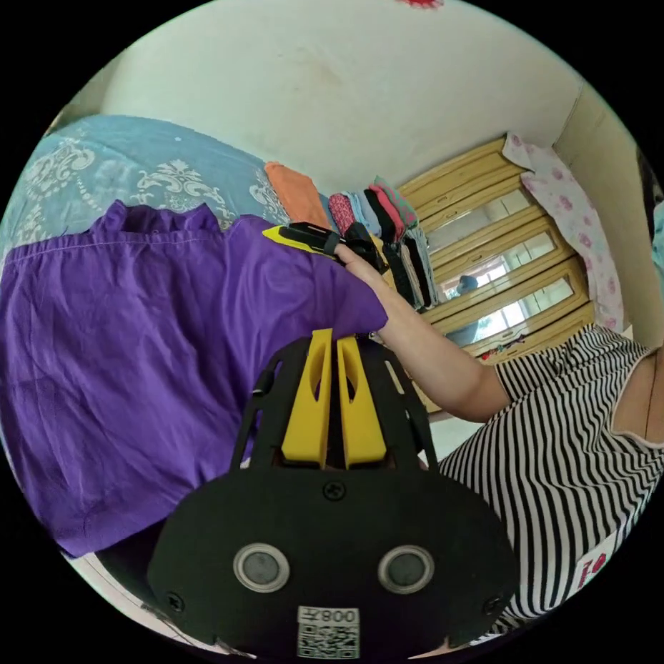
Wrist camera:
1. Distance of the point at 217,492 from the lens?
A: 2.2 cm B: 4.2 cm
B
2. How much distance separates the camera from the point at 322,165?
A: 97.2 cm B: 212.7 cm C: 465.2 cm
A
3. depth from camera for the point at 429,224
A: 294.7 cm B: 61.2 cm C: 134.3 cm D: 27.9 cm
C
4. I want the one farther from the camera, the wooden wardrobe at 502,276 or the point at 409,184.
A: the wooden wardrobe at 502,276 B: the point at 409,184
B
